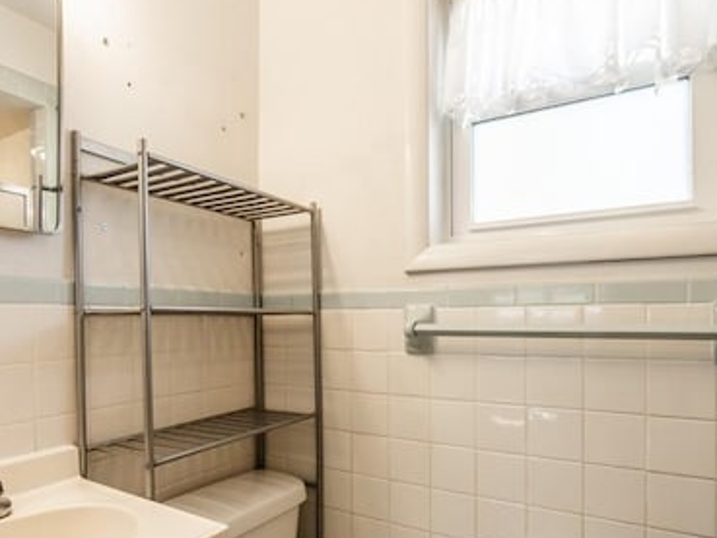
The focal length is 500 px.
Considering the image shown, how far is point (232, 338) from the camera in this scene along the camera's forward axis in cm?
141

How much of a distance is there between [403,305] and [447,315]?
0.40ft

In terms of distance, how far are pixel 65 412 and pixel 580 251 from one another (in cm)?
113

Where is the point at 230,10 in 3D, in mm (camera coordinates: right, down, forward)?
(-383, -742, 1518)

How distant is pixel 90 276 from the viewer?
3.37 feet

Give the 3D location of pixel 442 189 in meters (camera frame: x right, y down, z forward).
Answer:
(0.21, -0.20, 1.36)

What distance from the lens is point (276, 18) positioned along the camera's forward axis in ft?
5.23

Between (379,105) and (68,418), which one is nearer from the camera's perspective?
(68,418)

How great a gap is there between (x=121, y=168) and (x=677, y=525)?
1.34m

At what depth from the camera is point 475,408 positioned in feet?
3.88

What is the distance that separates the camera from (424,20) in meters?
1.35

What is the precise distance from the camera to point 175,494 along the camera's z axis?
114 centimetres

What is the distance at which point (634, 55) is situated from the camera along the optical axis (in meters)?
1.16

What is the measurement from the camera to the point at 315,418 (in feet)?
4.40

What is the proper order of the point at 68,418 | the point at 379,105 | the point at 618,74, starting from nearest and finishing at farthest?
the point at 68,418 → the point at 618,74 → the point at 379,105

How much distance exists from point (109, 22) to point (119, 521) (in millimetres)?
1067

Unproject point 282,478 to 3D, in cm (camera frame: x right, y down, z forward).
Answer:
(-21, 58, 130)

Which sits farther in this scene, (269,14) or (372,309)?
(269,14)

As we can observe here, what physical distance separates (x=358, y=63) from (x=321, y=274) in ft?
1.92

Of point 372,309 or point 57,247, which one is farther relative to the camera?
point 372,309

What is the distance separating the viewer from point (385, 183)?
1.36 m

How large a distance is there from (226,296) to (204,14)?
0.77 metres

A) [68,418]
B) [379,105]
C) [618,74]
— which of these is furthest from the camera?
[379,105]
